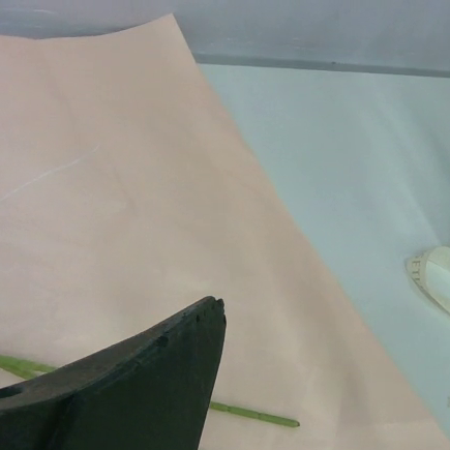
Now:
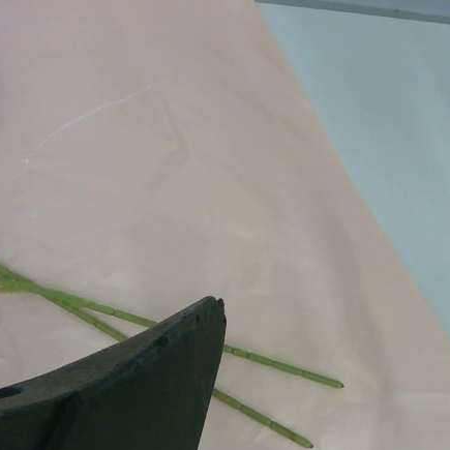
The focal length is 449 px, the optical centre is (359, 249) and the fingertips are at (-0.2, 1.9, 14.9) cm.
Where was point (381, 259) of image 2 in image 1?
[330, 299]
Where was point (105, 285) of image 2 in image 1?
[57, 346]
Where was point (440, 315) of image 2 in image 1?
[389, 348]
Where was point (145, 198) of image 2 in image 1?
[95, 257]
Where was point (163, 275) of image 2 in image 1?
[116, 332]
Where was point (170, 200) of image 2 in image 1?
[121, 257]
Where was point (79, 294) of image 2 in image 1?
[29, 358]
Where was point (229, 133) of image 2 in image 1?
[177, 190]
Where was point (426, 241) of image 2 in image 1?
[372, 278]
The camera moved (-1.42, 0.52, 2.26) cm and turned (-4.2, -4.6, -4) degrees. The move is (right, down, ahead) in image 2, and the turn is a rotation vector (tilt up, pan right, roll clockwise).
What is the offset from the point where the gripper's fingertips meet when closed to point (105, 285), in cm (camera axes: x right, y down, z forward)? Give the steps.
Match in image 1: (57, 346)
Lens distortion: small
Without the rotation = (57, 346) rotated by (4.2, 4.6, 4) degrees = (105, 289)
Parallax in y = 289 - 285 = 4 px, too small to triangulate
Depth by eye: about 28.2 cm
Right of the camera: about -16.1 cm
Down from the camera: about 2.2 cm
Offset = (right, down, depth) - fingertips = (-16.1, 2.2, 28.2) - (-0.2, 1.9, 14.9) = (-15.9, 0.3, 13.3) cm
Would the fingertips close on that exact spot? no
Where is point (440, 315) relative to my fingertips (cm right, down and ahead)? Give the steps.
Match in image 1: (389, 348)
Lens distortion: small
Without the rotation = (389, 348) rotated by (4.2, 4.6, 4) degrees = (419, 318)
Parallax in x = 419 - 440 = -21 px
Pixels from centre = 419 - 359 = 60 px
Depth = (focal length * move right - pixels from centre * move ahead) / parallax = (449 * (-1.42) - 60 * 2.26) / (-21) = (-637.58 - 135.6) / (-21) = -773.18 / (-21) = 36.8 cm
Right of the camera = (x - centre x) * depth / focal length = (440 - 359) * 36.8 / 449 = 6.6 cm
Down from the camera = (y - centre y) * depth / focal length = (315 - 249) * 36.8 / 449 = 5.4 cm
Offset = (right, down, depth) - fingertips = (6.6, 5.4, 36.8) - (-0.2, 1.9, 14.9) = (6.8, 3.5, 21.9) cm
Would the fingertips close on that exact spot? no
